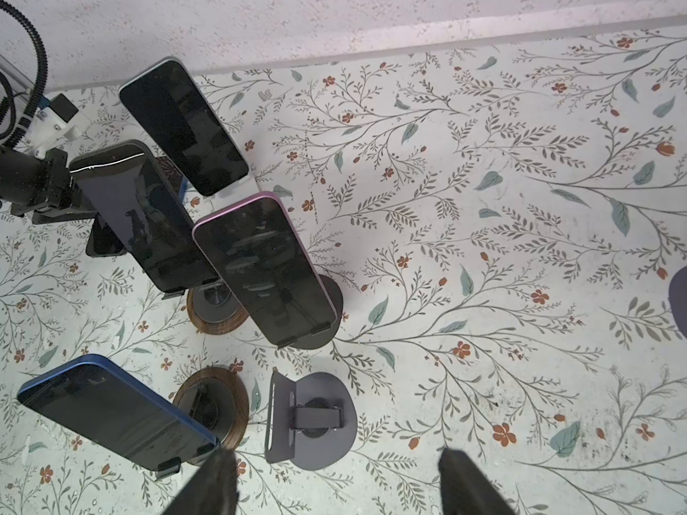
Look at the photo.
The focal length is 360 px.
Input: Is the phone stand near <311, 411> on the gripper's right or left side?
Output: From what I can see, left.
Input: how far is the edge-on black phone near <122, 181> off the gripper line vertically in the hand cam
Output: A correction of 9 millimetres up.
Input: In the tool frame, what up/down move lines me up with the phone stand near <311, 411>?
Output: Shift 164 millimetres down.
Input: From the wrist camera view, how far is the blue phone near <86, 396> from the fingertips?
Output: Something like 249 millimetres.
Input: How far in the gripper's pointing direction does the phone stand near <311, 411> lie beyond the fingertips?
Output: Roughly 167 millimetres.
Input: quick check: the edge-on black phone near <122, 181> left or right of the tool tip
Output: I'd say left.
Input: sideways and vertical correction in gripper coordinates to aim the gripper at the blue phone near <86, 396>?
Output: The gripper should go 180 millimetres left and 109 millimetres down.
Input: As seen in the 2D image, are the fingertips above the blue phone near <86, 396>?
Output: No.
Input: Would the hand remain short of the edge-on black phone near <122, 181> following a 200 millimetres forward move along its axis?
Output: Yes.
